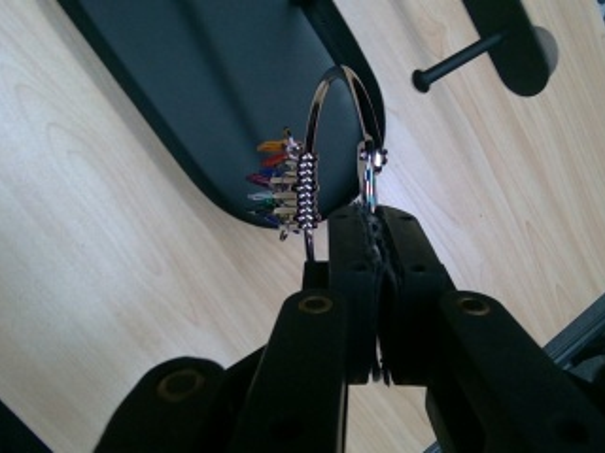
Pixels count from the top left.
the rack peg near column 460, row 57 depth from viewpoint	148 mm
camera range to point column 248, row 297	334 mm
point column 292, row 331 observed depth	67 mm
